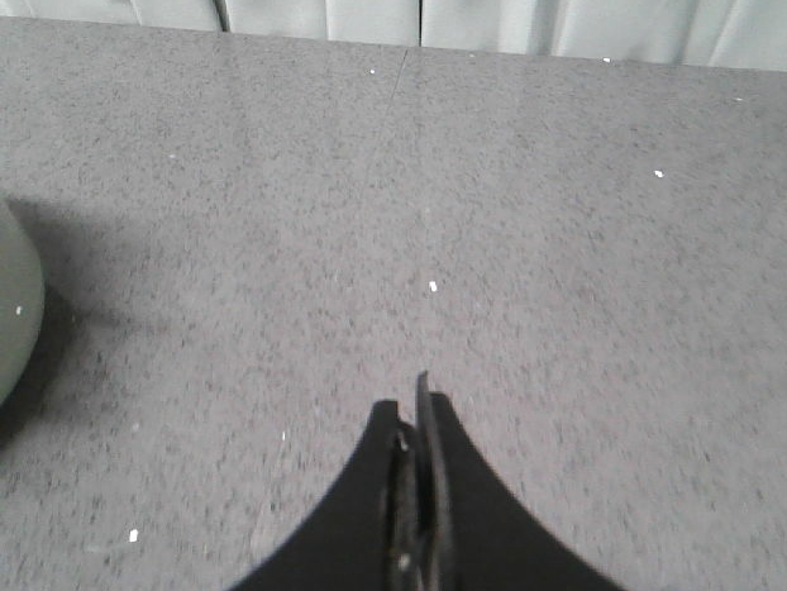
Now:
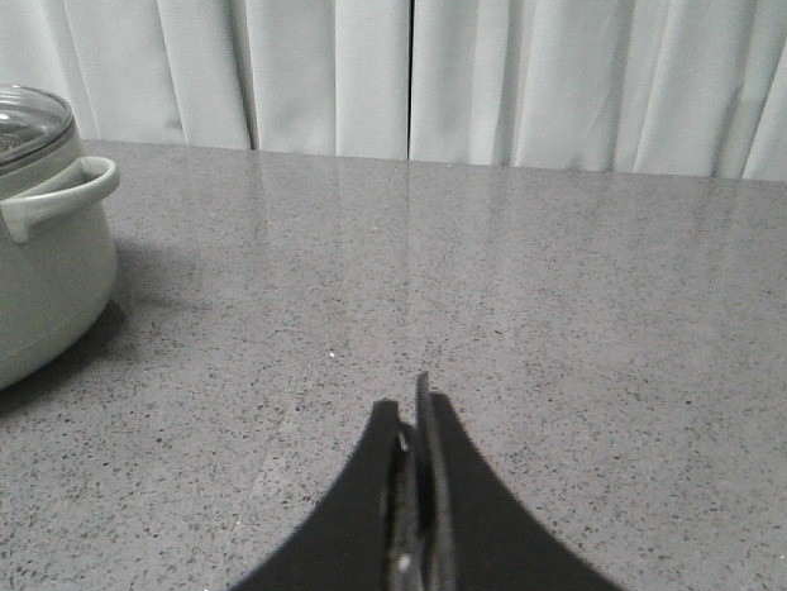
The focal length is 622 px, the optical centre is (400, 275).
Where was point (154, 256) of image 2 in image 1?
[101, 233]
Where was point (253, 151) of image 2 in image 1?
[224, 34]
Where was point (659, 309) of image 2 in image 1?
[732, 326]
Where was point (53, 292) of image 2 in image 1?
out of view
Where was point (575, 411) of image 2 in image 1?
[618, 519]
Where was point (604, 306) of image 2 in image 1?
[661, 322]
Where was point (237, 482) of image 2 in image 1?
out of view
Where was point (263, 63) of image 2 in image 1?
out of view
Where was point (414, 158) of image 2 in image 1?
[427, 46]
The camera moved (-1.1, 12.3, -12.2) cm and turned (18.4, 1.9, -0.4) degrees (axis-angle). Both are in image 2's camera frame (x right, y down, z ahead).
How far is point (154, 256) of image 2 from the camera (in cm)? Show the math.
Match in image 1: (101, 233)
Lens distortion: small
Without the rotation = (101, 233) rotated by (-18.4, -1.9, 0.4) degrees = (65, 435)
Parallax in y = 435 - 256 = 179 px
Pixels from centre = 435 - 275 = 160 px
Depth = (focal length * move down - pixels from centre * move ahead) / parallax = (622 * 12.3 - 160 * (-12.2)) / 179 = (7650.6 - (-1952)) / 179 = 9602.6 / 179 = 53.6 cm
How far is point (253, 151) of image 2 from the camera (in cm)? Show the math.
Match in image 1: (224, 34)
Lens distortion: small
Without the rotation = (224, 34) rotated by (-18.4, -1.9, 0.4) degrees = (215, 242)
Parallax in y = 242 - 151 = 91 px
Pixels from centre = 242 - 275 = -33 px
Depth = (focal length * move down - pixels from centre * move ahead) / parallax = (622 * 12.3 - (-33) * (-12.2)) / 91 = (7650.6 - 402.6) / 91 = 7248 / 91 = 79.6 cm
